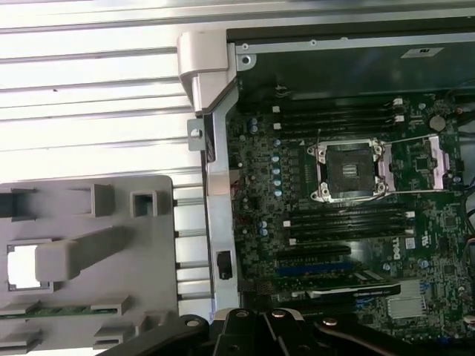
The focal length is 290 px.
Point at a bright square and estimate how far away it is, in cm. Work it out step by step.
Position in the image: (21, 265)
Opposite edges: (21, 246), (25, 289)
Apparent span = √((25 − 21)² + (289 − 246)²) = 43 px
Actual span ≈ 5.1 cm
Distance = focal length × actual span / apparent span = 290 × 5.1 / 43 = 34.4 cm
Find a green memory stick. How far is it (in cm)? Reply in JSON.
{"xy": [44, 311], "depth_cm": 34.6}
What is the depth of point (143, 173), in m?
0.374
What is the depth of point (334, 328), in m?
0.105
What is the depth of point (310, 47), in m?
0.213
